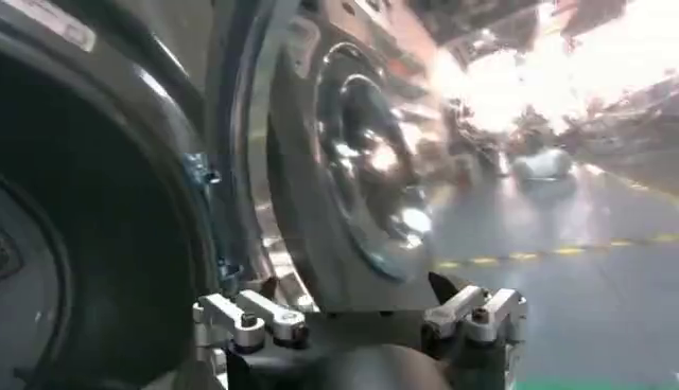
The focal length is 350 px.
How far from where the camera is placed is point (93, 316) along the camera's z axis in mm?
743

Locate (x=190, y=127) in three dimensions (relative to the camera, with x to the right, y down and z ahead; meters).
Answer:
(-0.173, -0.083, 0.403)

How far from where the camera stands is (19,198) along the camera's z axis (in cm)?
71.7

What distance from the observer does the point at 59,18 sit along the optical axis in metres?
0.314

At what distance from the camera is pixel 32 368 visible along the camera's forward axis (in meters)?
0.726

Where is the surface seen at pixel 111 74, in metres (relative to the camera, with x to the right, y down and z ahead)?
(-0.232, -0.127, 0.352)

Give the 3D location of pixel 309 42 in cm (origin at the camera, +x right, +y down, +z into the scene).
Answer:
(-5.8, -29.3, 65.4)

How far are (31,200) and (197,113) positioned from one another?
57.6cm

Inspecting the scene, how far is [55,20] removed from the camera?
1.026 ft

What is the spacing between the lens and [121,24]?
34.4cm

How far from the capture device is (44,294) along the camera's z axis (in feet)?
2.447

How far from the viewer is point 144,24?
0.352m

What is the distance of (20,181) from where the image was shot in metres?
0.694
